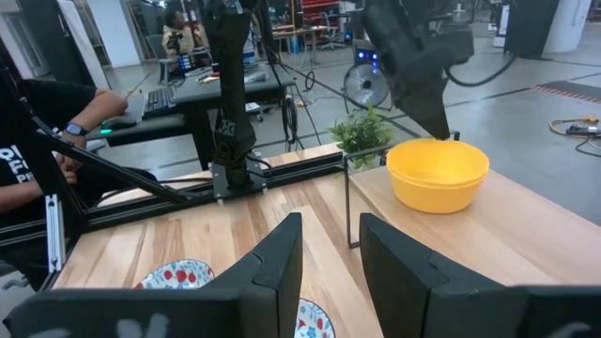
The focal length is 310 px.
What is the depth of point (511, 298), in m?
0.04
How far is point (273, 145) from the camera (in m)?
2.96
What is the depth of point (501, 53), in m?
5.43
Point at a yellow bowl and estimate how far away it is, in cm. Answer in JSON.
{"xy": [437, 168], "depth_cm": 42.4}
